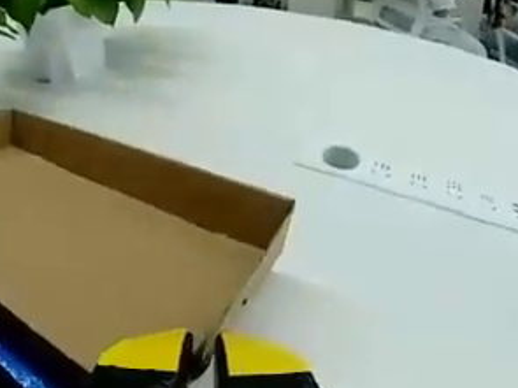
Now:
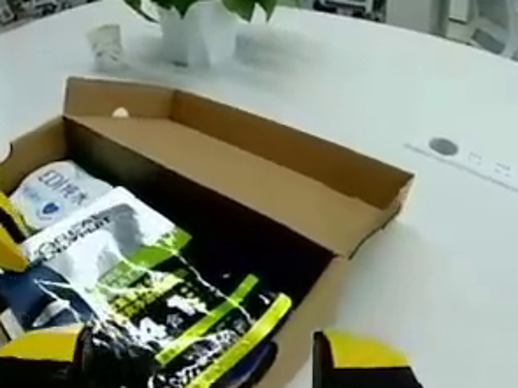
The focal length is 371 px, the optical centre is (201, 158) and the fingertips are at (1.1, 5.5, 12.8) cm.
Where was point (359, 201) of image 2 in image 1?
[233, 240]
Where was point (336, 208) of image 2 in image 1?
[204, 254]
